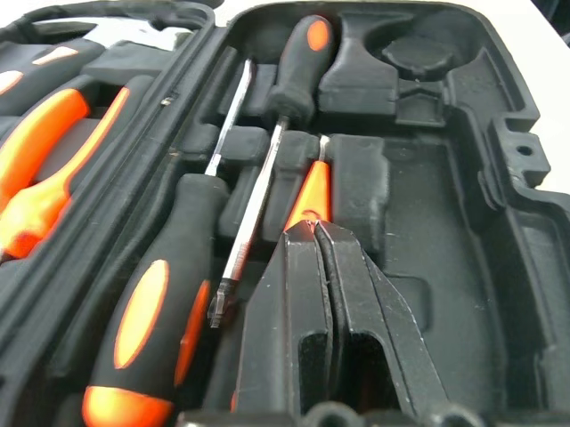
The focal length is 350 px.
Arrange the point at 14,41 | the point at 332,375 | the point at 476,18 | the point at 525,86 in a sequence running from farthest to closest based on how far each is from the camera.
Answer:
1. the point at 14,41
2. the point at 476,18
3. the point at 525,86
4. the point at 332,375

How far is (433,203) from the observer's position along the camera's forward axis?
13.2 cm

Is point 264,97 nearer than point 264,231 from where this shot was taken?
No

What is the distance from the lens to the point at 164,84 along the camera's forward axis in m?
0.159

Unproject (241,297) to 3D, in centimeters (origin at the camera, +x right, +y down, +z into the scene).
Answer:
(-1.3, 2.6, 11.1)

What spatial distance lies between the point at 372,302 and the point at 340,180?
0.065 meters

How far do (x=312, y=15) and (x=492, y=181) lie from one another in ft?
0.492

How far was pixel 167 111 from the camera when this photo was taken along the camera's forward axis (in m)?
0.146

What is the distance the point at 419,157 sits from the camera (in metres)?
0.146

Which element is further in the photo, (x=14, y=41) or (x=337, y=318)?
(x=14, y=41)

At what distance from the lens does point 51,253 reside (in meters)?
0.105

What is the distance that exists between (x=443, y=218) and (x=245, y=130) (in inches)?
3.28

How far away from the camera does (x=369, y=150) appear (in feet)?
0.424

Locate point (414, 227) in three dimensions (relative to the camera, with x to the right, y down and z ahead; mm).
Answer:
(47, 4, 126)

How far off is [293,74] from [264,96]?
19 millimetres

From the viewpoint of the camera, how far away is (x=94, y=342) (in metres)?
0.096

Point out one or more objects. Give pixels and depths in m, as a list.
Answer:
- orange tester pen (310,191): 0.121 m

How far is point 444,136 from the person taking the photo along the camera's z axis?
0.150 m
